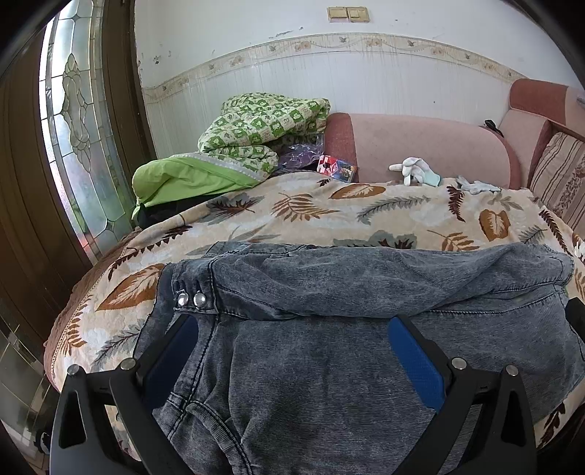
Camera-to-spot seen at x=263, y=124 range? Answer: 59.6 centimeters
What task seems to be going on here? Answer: Apparently folding or handling clothing
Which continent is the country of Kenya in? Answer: Africa
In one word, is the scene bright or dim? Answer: Bright
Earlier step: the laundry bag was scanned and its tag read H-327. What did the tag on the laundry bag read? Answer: The laundry bag's tag read H-327.
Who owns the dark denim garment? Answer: Can't tell from the photo
